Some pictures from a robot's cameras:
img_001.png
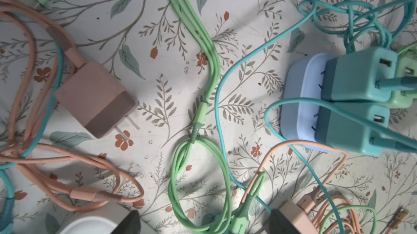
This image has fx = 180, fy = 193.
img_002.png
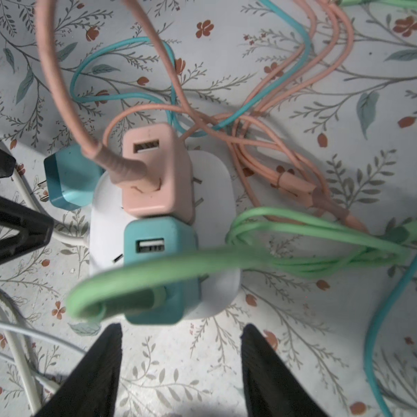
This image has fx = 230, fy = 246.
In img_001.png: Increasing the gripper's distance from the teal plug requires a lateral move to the left.
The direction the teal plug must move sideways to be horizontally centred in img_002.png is right.
